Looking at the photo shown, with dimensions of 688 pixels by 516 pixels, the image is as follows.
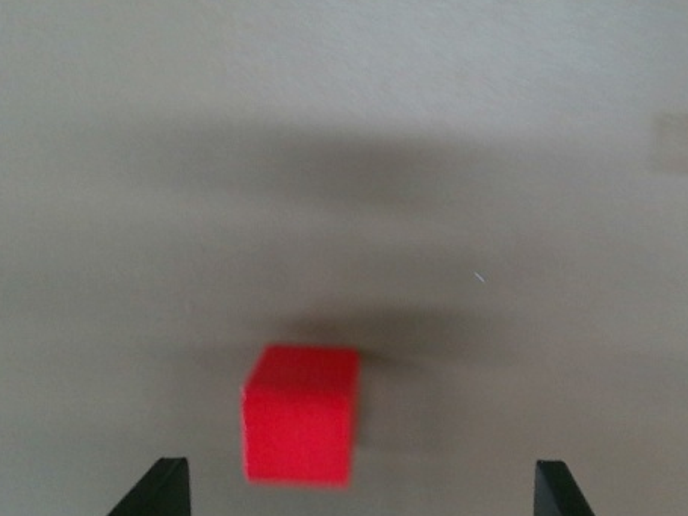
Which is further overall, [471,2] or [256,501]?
[256,501]

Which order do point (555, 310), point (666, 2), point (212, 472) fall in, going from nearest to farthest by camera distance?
point (666, 2) < point (555, 310) < point (212, 472)

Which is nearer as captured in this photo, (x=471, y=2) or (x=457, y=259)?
(x=471, y=2)

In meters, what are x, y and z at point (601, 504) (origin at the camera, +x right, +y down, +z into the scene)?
(0.148, 0.142, 0.324)

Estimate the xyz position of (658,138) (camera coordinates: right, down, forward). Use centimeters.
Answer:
(15.1, -5.8, 26.7)

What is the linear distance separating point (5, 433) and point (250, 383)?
0.557 feet

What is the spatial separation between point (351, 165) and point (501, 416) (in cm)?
15.9

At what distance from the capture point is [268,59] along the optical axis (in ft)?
0.908

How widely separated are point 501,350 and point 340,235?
0.104 m

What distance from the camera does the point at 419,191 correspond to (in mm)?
286

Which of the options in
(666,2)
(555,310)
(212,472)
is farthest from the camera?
(212,472)

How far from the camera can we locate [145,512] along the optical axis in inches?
5.10

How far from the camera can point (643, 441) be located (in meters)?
0.311

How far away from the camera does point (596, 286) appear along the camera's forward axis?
0.290 m

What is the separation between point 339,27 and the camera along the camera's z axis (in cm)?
26.9

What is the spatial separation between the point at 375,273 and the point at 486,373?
0.081m

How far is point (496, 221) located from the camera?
28.6 centimetres

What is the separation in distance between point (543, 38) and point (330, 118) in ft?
0.347

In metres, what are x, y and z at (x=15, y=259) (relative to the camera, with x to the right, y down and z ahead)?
(-0.169, 0.001, 0.319)

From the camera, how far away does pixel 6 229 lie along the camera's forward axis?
31.4cm

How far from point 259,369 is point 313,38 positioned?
0.159m

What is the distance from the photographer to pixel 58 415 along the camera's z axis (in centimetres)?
34.3

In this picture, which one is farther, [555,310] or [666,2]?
[555,310]
